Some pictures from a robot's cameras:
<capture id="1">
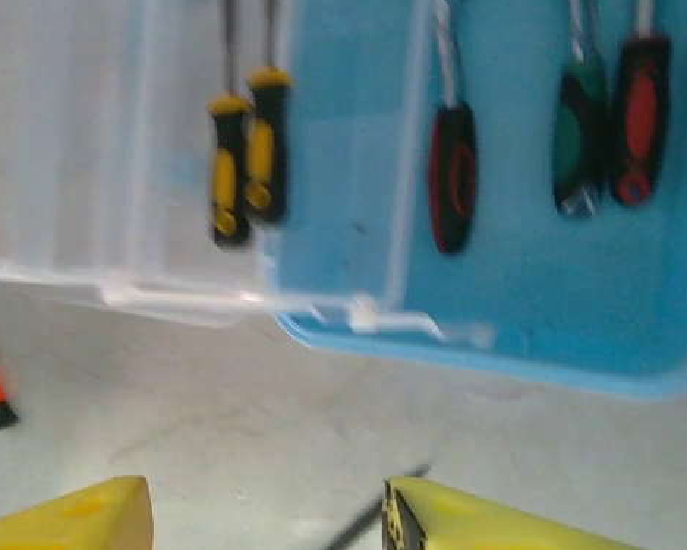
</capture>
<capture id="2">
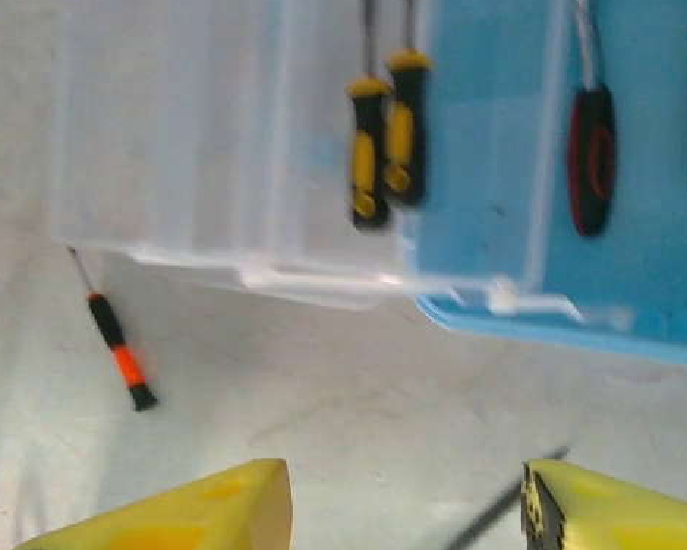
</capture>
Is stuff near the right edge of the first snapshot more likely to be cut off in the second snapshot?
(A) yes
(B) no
A
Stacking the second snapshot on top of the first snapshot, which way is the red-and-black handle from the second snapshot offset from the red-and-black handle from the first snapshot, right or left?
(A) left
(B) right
B
